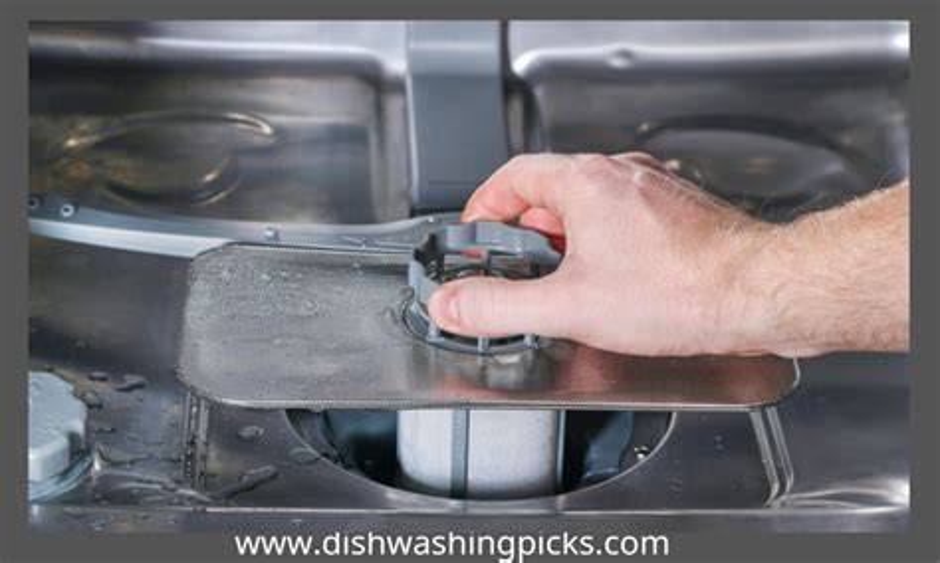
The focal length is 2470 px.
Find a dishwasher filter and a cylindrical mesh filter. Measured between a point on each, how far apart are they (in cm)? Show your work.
Dishwasher filter: at (397, 357), depth ≈ 113.5 cm
Cylindrical mesh filter: at (480, 452), depth ≈ 116.7 cm
Gap in the image plane ≈ 6.0 cm
Depth gap = 116.7 − 113.5 = 3.2 cm
Distance = √(gap in the image plane² + depth gap²) = √(6.0² + 3.2²) = 6.8 cm
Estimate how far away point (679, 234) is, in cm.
113.4
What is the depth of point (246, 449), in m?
1.189
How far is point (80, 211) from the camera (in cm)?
135.6
